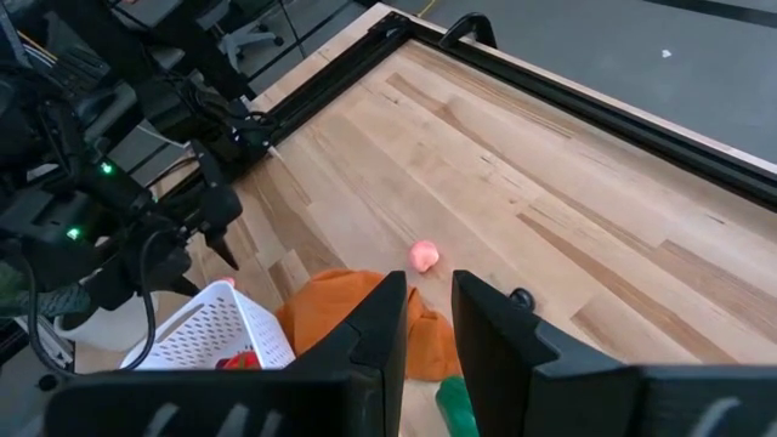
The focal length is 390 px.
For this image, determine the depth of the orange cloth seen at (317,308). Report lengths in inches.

16.4

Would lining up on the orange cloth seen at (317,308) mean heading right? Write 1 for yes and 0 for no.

0

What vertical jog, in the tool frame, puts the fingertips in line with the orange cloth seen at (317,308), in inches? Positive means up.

-7.1

